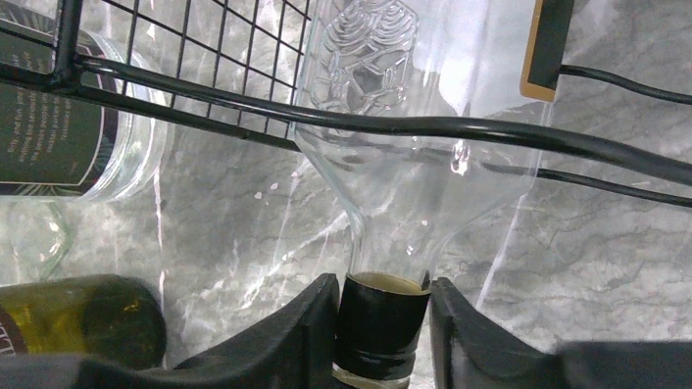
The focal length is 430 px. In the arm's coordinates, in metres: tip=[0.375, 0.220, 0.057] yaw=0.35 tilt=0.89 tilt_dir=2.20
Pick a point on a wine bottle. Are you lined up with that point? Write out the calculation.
Wine bottle: pixel (93, 314)
Where the gripper would land if lowered straight down: (386, 286)
Offset right in the image ~ -0.161 m
Offset up in the image ~ -0.023 m
Image right, in the arm's axes = (cos(yaw), sin(yaw)) = (cos(0.35), sin(0.35)) = (0.939, 0.343)
Image up, in the arm's axes = (-sin(yaw), cos(yaw)) = (-0.343, 0.939)
Move = offset right * image right + offset up * image up = -0.161 * (0.939, 0.343) + (-0.023) * (-0.343, 0.939) = (-0.143, -0.077) m
New position = tip + move = (0.375, 0.220) + (-0.143, -0.077) = (0.232, 0.143) m
Length of the move = sqrt((-0.143)**2 + (-0.077)**2) = 0.162 m
Lined up (within 0.02 m)? 0.162 >= 0.02, so no
